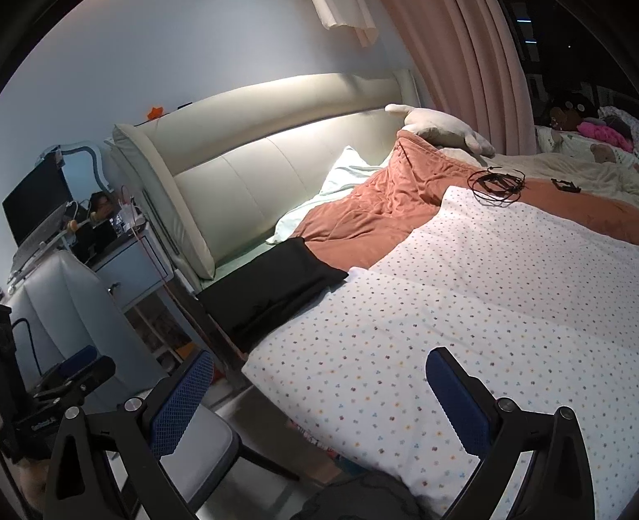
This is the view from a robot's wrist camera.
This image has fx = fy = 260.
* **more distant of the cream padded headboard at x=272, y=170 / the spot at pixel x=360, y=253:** cream padded headboard at x=272, y=170
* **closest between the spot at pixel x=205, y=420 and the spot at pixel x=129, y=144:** spot at pixel x=205, y=420
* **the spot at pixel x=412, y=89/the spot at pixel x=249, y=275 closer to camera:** spot at pixel x=249, y=275
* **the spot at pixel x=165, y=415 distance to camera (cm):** 6.2
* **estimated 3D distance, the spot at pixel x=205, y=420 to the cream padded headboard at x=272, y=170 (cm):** 93.0
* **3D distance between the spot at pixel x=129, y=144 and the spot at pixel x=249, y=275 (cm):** 64.4
